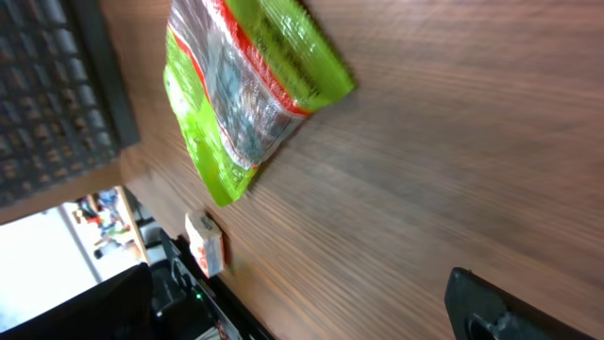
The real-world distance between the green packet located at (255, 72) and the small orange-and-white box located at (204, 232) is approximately 25.0 cm.
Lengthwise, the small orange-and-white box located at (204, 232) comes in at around 8.4 cm.
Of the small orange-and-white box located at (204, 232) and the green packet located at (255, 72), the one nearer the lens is the green packet.
